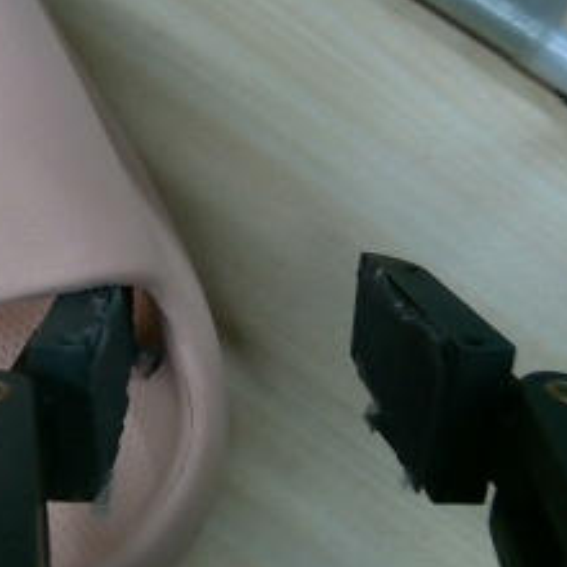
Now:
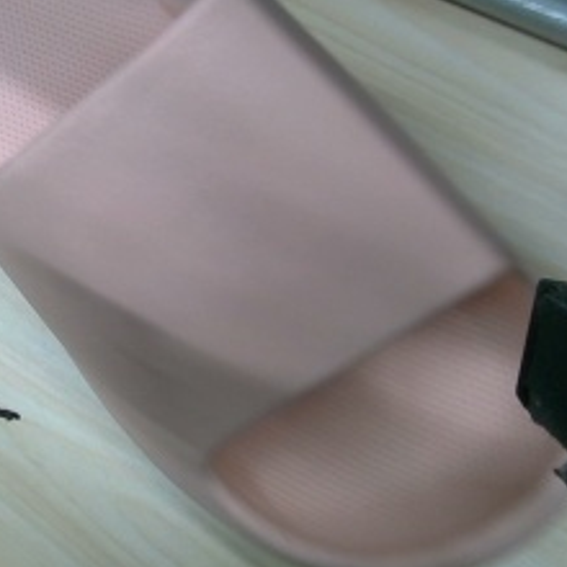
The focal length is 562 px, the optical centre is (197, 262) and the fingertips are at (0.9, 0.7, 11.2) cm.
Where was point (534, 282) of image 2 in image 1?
[355, 253]
